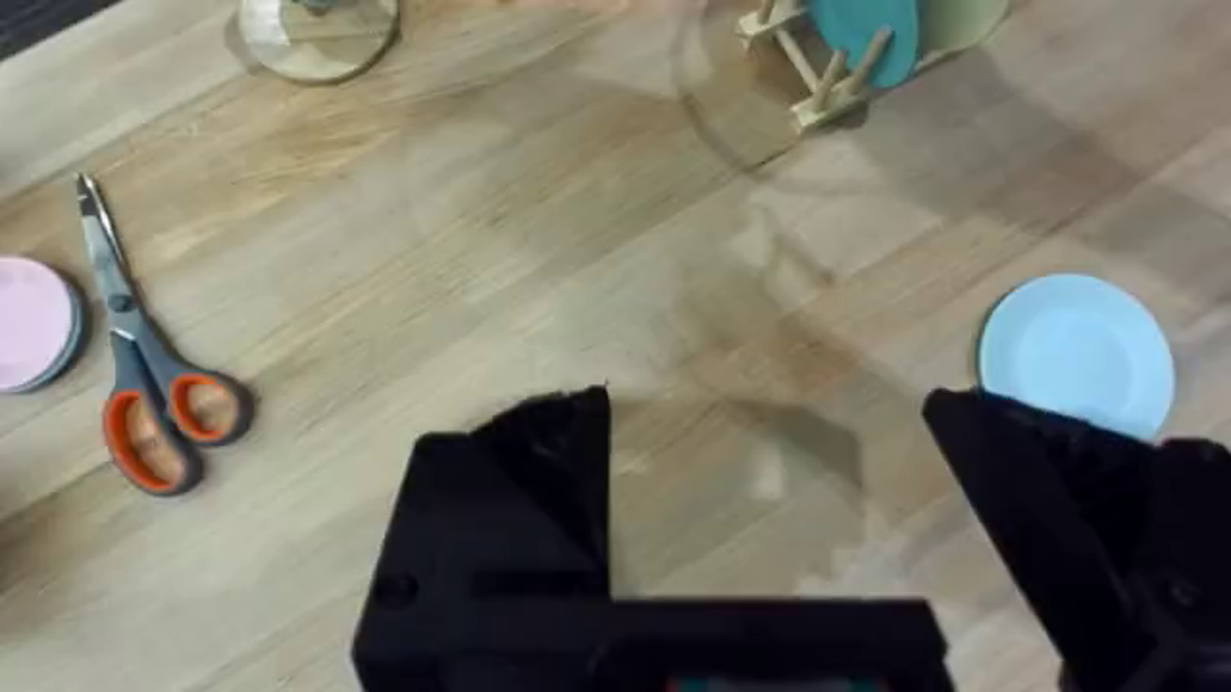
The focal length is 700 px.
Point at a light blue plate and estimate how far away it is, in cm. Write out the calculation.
Pixel: (1078, 356)
Endpoints: (985, 317), (1176, 376)
Span in pixels = √((1176 − 985)² + (376 − 317)²) = 200 px
True span ≈ 11.5 cm
Depth = focal length × true span ÷ span in pixels = 700 × 11.5 ÷ 200 = 40.2 cm
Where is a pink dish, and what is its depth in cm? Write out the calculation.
Pixel: (29, 321)
Endpoints: (44, 264), (44, 385)
Span in pixels = 385 − 264 = 121 px
True span ≈ 7.2 cm
Depth = focal length × true span ÷ span in pixels = 700 × 7.2 ÷ 121 = 41.7 cm
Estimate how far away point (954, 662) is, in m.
0.40
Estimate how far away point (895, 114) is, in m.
0.45
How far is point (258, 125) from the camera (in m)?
0.45
